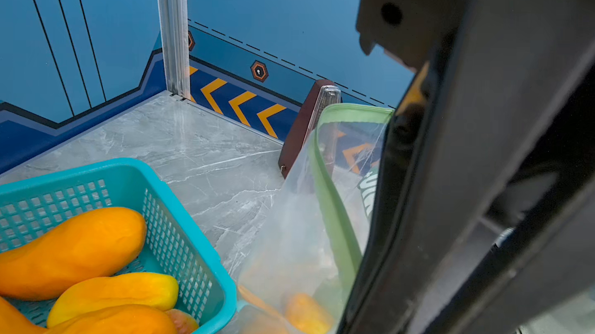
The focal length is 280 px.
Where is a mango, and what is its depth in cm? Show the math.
Pixel: (86, 249)
Endpoints: (54, 227), (76, 283)
Size in the image = √((76 − 54)² + (283 − 227)²) = 60 px
True size ≈ 6.6 cm
Depth = focal length × true size ÷ size in the image = 280 × 6.6 ÷ 60 = 30.8 cm
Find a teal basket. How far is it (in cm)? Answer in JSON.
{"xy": [12, 215], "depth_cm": 30.8}
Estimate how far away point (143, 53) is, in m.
0.62
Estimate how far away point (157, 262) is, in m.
0.39
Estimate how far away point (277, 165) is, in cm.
62.3
